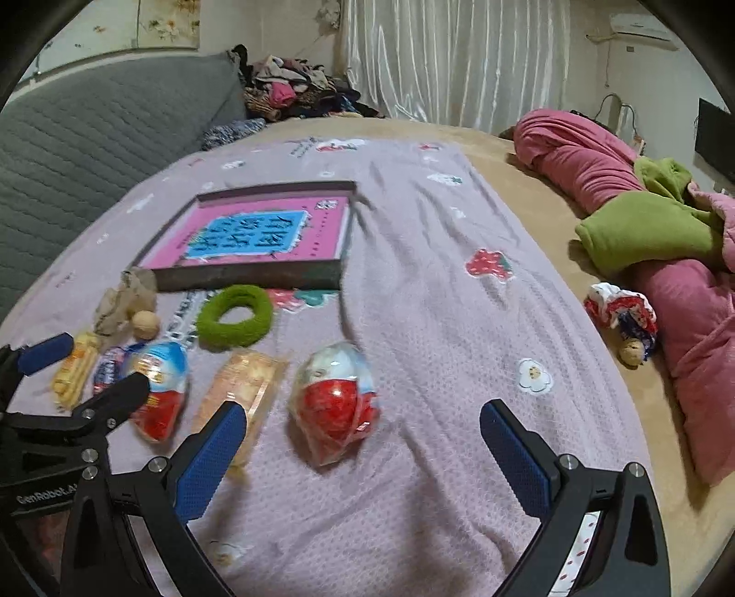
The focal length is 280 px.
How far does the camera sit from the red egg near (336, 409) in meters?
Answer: 0.145
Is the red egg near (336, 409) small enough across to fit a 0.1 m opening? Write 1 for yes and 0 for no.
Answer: 1
